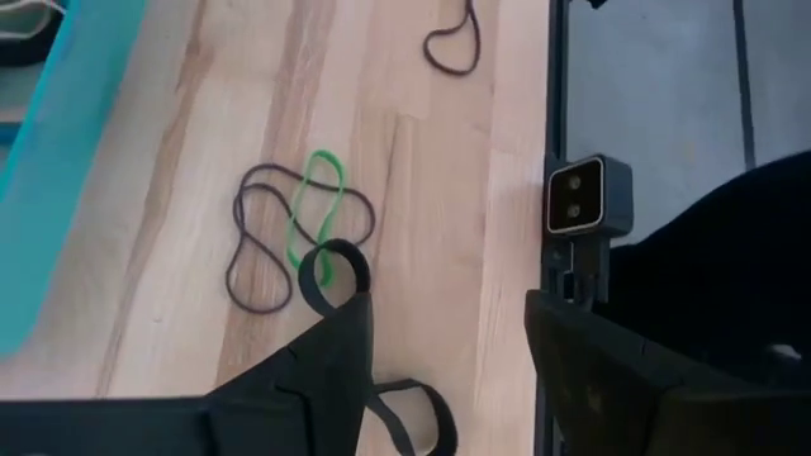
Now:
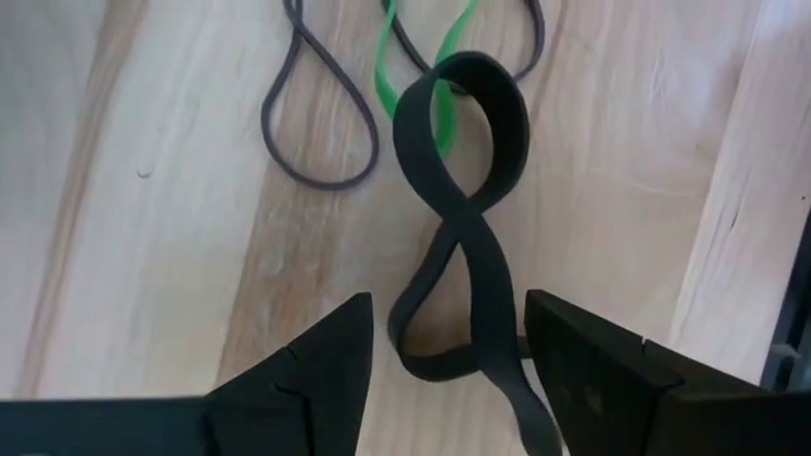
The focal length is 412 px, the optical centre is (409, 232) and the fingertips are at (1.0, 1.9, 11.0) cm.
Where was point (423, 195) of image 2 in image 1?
[316, 311]
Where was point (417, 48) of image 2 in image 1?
[308, 232]
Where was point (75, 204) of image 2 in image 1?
[116, 344]
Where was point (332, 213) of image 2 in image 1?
[268, 327]
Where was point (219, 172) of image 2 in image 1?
[202, 313]
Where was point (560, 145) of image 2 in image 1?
[393, 270]
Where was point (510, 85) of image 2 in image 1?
[357, 248]
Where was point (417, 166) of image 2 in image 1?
[310, 295]
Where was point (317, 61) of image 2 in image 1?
[253, 246]
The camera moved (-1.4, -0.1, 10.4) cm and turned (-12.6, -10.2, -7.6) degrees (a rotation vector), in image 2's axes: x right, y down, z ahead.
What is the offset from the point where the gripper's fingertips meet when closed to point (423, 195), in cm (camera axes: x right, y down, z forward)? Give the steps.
Same point in image 1: (316, 311)
Lens distortion: small
Without the rotation = (316, 311) rotated by (12.6, 10.2, 7.6) degrees = (388, 211)
Disparity in x = 388 - 423 = -35 px
Pixels from centre = 388 - 409 = -21 px
Depth = (focal length × move right - pixels from centre × move ahead) / disparity = (412 × (-1.4) - (-21) × 10.4) / (-35) = (-576.8 - (-218.4)) / (-35) = -358.4 / (-35) = 10.2 cm
Right of the camera = (x - centre x) × depth / focal length = (423 - 409) × 10.2 / 412 = 0.3 cm
Down from the camera = (y - centre y) × depth / focal length = (195 - 232) × 10.2 / 412 = -0.9 cm
From the fingertips = (right, down, depth) - fingertips = (0.3, -0.9, 10.2) - (1.0, 1.9, 11.0) = (-0.7, -2.8, -0.8) cm
Would closing now pinch that exact spot? no
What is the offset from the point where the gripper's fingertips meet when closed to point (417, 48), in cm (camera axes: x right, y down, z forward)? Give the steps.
Same point in image 1: (308, 232)
Lens distortion: small
Without the rotation = (308, 232) rotated by (12.6, 10.2, 7.6) degrees = (389, 133)
Disparity in y = 133 - 48 = 85 px
Pixels from centre = 133 - 232 = -99 px
Depth = (focal length × move down - pixels from centre × move ahead) / disparity = (412 × (-0.1) - (-99) × 10.4) / 85 = (-41.2 - (-1029.6)) / 85 = 988.4 / 85 = 11.6 cm
Right of the camera = (x - centre x) × depth / focal length = (417 - 409) × 11.6 / 412 = 0.2 cm
Down from the camera = (y - centre y) × depth / focal length = (48 - 232) × 11.6 / 412 = -5.2 cm
From the fingertips = (right, down, depth) - fingertips = (0.2, -5.2, 11.6) - (1.0, 1.9, 11.0) = (-0.8, -7.1, 0.6) cm
Would closing now pinch that exact spot? no
